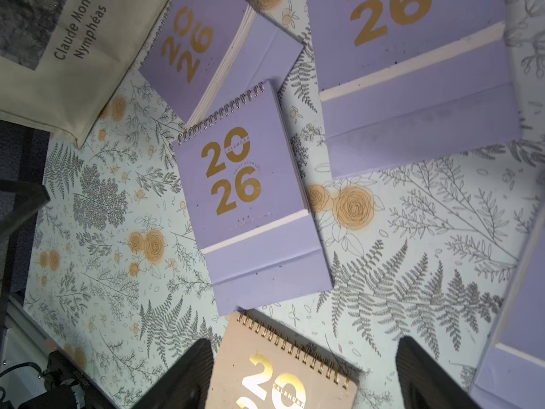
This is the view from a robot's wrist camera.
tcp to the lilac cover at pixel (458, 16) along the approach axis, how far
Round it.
~18 cm
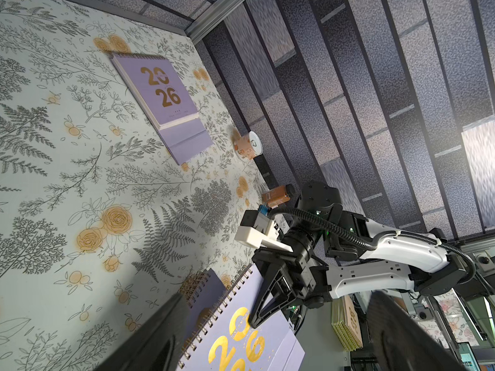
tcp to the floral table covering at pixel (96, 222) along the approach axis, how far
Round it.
~17 cm
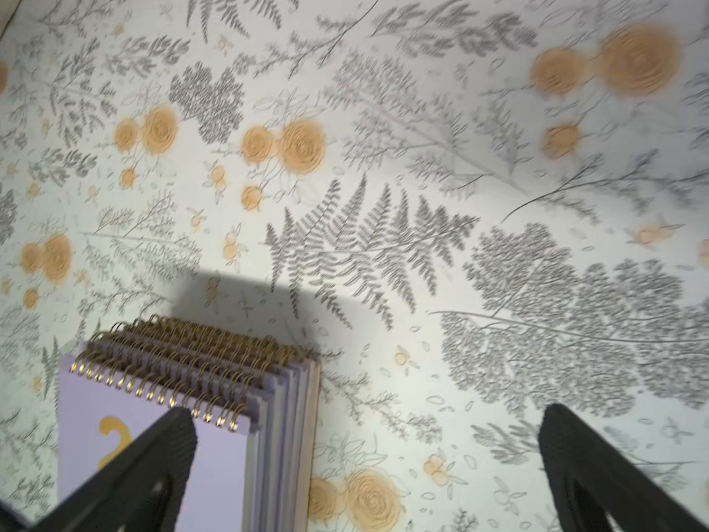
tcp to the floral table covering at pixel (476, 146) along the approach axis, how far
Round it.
~16 cm
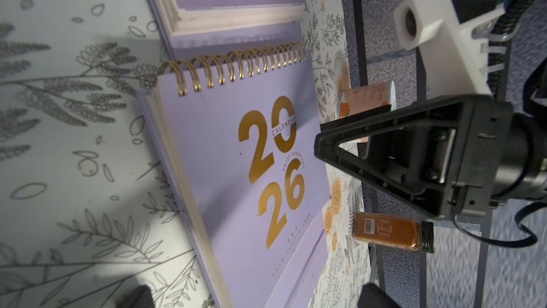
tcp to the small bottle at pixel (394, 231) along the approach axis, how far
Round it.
~20 cm
